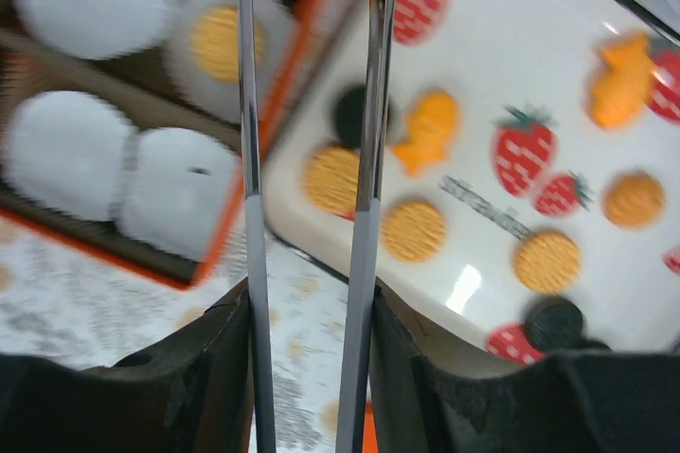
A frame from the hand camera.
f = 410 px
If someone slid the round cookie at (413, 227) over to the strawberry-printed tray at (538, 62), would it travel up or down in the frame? up
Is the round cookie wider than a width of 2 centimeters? yes
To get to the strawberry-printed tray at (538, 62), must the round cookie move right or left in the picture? right
